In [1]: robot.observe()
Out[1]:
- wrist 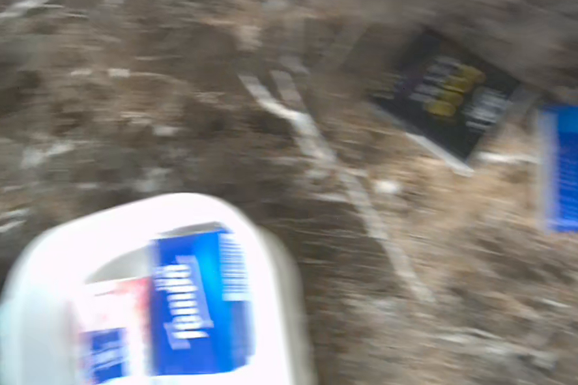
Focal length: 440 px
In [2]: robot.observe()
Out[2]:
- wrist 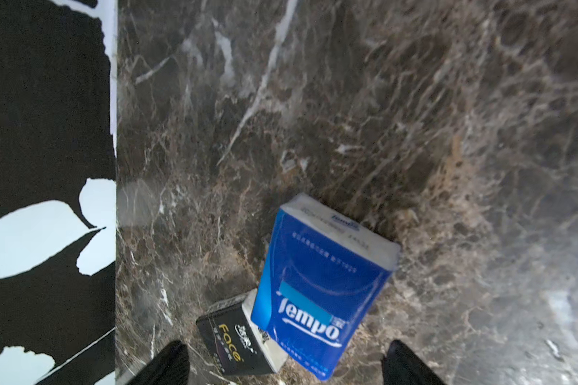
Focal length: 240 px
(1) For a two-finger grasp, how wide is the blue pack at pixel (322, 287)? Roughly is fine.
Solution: The physical width of the blue pack at pixel (322, 287) comes out to 2 in.
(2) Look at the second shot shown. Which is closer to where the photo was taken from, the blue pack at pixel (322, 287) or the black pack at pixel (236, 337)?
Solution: Looking at the blue pack at pixel (322, 287) and the black pack at pixel (236, 337), what sits nearer the lens is the blue pack.
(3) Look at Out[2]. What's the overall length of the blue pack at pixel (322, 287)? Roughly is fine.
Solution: Taking its longest dimension, the blue pack at pixel (322, 287) measures about 3 in.
